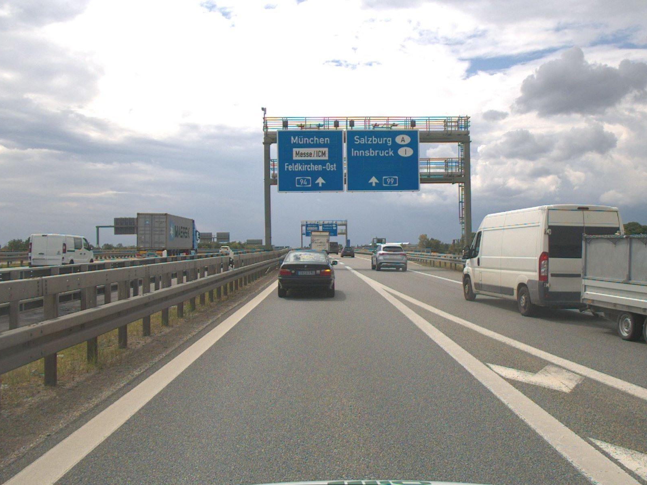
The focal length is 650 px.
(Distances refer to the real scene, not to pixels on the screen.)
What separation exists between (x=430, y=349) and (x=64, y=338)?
5.04m

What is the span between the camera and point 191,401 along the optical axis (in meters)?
6.47

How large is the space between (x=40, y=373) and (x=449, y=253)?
4020 cm

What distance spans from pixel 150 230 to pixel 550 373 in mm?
48561

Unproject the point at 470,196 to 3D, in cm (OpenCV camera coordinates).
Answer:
(1071, -319, 4740)

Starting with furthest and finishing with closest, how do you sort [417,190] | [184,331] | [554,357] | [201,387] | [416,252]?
[416,252] → [417,190] → [184,331] → [554,357] → [201,387]

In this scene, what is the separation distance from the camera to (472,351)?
9.49 m

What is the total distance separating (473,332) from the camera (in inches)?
451

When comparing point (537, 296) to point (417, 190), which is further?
point (417, 190)

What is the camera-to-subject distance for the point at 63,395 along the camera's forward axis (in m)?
6.97

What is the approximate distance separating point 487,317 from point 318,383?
7814 mm

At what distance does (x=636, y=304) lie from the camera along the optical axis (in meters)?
10.9

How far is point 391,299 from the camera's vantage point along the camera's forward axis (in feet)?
61.0

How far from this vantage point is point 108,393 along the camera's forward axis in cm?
696

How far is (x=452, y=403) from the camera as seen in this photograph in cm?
636

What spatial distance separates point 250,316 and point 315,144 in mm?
33717

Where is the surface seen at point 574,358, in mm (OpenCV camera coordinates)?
(3488, 1536, 8988)

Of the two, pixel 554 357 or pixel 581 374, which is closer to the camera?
pixel 581 374

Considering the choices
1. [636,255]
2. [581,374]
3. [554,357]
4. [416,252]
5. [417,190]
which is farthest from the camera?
[416,252]

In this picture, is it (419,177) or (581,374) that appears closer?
(581,374)

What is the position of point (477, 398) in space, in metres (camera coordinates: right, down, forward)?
(1.56, 1.51, 6.60)

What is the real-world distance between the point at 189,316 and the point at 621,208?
948cm

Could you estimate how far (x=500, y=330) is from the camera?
11796 mm
